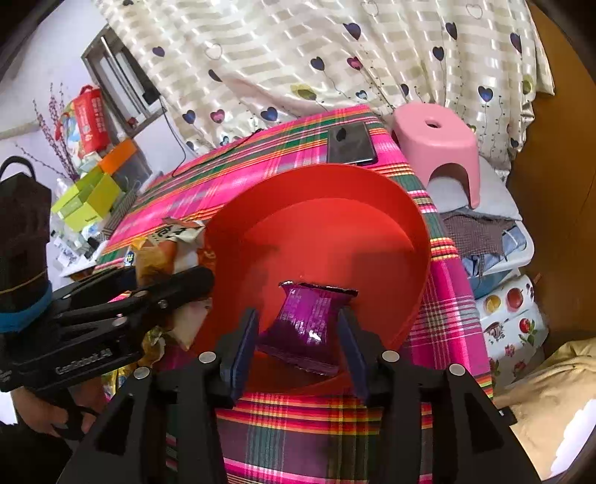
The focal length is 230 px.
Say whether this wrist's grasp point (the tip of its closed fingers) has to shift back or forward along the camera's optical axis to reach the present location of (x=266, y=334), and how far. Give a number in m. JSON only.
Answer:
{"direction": "forward", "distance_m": 0.020}

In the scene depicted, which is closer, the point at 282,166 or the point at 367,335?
the point at 367,335

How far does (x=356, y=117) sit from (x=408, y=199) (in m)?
0.380

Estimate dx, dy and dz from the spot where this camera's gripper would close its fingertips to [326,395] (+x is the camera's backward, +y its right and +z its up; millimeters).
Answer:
(-14, 20, -67)

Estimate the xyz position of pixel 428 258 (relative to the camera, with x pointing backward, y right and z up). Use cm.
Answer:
(-12.4, 8.0, -0.3)

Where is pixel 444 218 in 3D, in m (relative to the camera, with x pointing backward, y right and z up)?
(-0.478, 0.363, 0.085)

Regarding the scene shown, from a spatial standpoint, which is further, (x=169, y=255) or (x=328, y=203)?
(x=328, y=203)

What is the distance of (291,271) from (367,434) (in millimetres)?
160

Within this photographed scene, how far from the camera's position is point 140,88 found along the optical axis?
58.9 centimetres

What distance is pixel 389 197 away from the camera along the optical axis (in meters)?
0.195

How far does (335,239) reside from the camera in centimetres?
22.8

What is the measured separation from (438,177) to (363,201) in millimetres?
428

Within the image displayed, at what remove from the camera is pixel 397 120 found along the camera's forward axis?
45.9cm

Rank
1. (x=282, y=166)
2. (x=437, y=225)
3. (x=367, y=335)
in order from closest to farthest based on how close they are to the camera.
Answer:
(x=367, y=335) → (x=437, y=225) → (x=282, y=166)

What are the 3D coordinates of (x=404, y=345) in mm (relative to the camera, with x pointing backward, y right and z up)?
(-146, 78, -68)

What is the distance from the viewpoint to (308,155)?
372 millimetres

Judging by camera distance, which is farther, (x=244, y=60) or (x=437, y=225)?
(x=244, y=60)

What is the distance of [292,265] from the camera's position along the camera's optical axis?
22.7 cm

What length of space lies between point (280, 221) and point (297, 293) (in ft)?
0.423

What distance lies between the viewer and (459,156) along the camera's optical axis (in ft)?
1.215

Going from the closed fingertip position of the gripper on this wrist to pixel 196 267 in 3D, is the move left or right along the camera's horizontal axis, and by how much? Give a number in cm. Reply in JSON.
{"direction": "left", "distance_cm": 6.2}

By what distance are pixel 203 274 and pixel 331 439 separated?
14.3 cm

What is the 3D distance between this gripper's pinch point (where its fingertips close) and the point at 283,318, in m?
0.023

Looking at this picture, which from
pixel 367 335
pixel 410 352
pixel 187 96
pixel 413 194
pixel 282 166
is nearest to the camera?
pixel 367 335

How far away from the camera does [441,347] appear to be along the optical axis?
0.132 meters

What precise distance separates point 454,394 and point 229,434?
0.571 ft

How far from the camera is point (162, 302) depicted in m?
0.105
